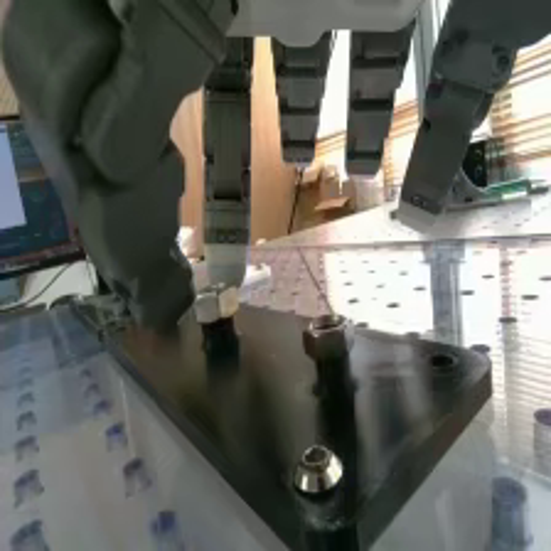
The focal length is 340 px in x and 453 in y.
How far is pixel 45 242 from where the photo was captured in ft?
2.973

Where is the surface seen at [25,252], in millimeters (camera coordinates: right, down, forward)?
(-670, -44, 884)

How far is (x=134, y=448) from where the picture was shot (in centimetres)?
10.2

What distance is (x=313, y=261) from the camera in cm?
32.0

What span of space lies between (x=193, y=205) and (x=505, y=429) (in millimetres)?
2772

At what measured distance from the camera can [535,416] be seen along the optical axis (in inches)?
3.10

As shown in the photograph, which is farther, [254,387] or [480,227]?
[480,227]

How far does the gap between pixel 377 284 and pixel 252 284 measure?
0.111 m

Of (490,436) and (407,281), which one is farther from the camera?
(407,281)

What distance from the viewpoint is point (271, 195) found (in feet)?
10.982

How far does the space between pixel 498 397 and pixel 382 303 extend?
8.4 cm

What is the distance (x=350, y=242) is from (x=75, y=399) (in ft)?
1.000

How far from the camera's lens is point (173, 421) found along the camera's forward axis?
0.108 m

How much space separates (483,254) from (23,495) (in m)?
0.248

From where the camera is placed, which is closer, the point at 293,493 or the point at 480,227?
the point at 293,493

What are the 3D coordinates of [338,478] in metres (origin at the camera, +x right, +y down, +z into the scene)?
(0.011, 0.030, 0.065)

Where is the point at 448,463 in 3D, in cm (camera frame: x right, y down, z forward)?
(3.7, 3.1, 7.2)

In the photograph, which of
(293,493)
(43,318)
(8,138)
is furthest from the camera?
(8,138)

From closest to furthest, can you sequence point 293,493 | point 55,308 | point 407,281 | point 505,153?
point 293,493, point 407,281, point 55,308, point 505,153

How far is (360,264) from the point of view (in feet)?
0.874

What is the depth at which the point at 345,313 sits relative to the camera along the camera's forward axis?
170mm

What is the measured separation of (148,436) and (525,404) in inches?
4.19

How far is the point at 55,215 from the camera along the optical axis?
92.1 centimetres
